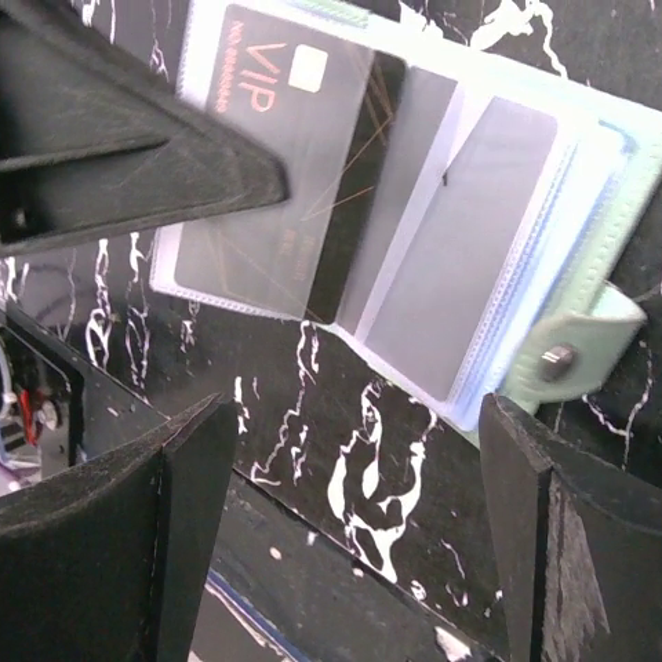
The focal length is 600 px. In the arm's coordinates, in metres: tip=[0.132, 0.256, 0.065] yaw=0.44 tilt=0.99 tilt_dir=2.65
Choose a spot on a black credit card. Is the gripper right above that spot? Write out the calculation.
Black credit card: at (305, 88)
Spot straight below the gripper: (455, 379)
Gap right in the picture ≈ -0.047 m
Gap up in the picture ≈ 0.090 m
Picture right, in the arm's axes = (cos(yaw), sin(yaw)) = (cos(0.44), sin(0.44)) = (0.905, 0.426)
Picture up, in the arm's axes = (-sin(yaw), cos(yaw)) = (-0.426, 0.905)
Move = gap right × picture right + gap up × picture up = -0.047 × (0.905, 0.426) + 0.090 × (-0.426, 0.905) = (-0.081, 0.061) m
Target = tip + move = (0.132, 0.256) + (-0.081, 0.061) = (0.051, 0.317) m
Distance to move = √((-0.081)² + 0.061²) = 0.101 m
Lined up (within 0.02 m)? 0.101 ≥ 0.02, so no
